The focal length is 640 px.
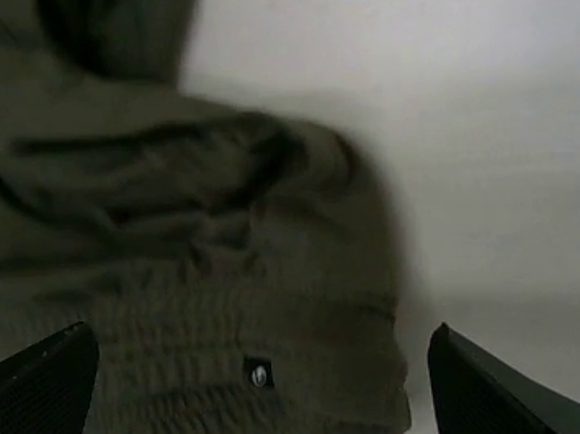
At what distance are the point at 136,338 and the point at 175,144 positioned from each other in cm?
9.0

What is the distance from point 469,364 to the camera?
0.12 m

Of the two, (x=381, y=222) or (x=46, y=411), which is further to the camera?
(x=381, y=222)

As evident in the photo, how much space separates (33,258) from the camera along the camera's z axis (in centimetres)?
30.8

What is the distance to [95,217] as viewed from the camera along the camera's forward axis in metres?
0.29

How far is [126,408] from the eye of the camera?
11.65 inches

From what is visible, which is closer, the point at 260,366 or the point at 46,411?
the point at 46,411

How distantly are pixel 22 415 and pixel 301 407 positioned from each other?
0.18 m

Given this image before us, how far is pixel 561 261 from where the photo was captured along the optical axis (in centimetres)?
24.4

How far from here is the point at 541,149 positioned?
235mm

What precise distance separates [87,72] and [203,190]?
7.4 cm

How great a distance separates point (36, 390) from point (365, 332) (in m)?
0.17

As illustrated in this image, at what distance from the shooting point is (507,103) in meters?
0.23

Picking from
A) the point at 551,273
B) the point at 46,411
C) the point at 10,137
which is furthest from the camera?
the point at 10,137

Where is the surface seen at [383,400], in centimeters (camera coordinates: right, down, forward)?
(3.9, 7.7, 26.5)

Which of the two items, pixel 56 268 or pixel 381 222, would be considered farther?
pixel 56 268

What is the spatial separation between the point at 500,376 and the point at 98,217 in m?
0.22

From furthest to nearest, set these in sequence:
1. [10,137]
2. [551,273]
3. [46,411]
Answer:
[10,137]
[551,273]
[46,411]

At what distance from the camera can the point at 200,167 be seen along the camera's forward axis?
26.6cm

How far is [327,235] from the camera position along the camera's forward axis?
0.840 feet

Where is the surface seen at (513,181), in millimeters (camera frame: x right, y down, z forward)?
(84, -13, 242)

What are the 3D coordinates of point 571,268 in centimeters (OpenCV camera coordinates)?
(10.8, 2.0, 24.4)

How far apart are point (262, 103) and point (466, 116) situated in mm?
83
